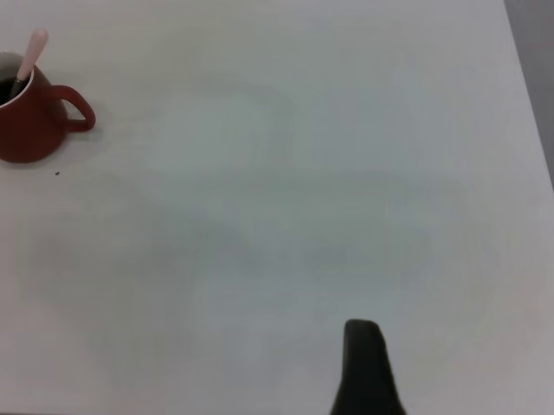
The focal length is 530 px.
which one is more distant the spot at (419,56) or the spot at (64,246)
The spot at (419,56), it's more distant.

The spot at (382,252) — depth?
The spot at (382,252) sits about 52.8 centimeters away.

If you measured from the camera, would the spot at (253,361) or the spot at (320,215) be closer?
It's the spot at (253,361).

